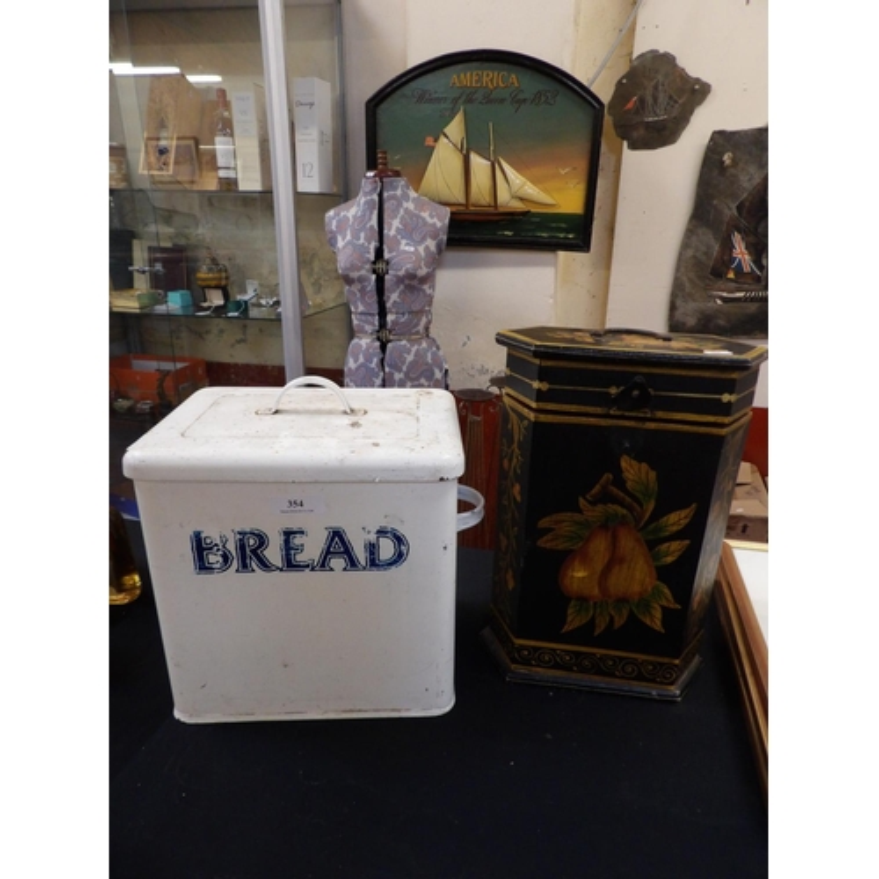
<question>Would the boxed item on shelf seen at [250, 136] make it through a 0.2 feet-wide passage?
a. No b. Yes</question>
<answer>a</answer>
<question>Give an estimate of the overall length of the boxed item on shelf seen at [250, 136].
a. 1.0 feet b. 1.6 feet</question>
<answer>a</answer>
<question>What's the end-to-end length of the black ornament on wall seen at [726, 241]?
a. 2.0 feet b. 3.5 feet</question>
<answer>a</answer>
